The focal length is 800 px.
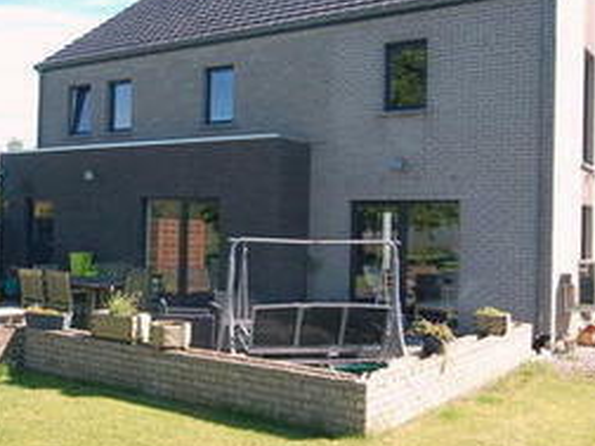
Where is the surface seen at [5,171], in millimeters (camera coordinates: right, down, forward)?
(-7223, -1290, 18980)

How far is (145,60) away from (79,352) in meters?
10.6

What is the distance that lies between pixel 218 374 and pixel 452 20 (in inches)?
340

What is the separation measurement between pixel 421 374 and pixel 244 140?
7.50 metres

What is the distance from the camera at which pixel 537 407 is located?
9.84m

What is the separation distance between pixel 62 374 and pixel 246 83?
8858 mm

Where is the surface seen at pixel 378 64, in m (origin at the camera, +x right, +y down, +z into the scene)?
(1.50, -3.04, 15.39)

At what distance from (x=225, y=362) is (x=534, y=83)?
25.6 ft

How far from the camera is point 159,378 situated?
916 centimetres

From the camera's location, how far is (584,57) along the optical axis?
16.0 metres

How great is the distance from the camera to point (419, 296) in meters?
14.6

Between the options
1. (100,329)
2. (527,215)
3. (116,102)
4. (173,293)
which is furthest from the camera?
(116,102)

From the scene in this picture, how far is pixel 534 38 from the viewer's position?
45.0 ft

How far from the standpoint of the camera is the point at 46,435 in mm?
7360

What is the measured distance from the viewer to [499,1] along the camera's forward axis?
14098mm

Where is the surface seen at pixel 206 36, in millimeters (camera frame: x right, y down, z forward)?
(-2076, -4196, 17628)

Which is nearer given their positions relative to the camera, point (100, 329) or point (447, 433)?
point (447, 433)

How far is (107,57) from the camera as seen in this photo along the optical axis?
19.5 m

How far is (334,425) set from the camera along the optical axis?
7932 mm

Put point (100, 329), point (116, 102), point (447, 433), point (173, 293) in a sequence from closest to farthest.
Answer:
point (447, 433) < point (100, 329) < point (173, 293) < point (116, 102)

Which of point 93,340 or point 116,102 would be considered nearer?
point 93,340

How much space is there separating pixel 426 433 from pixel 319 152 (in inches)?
330

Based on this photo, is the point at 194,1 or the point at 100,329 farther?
the point at 194,1
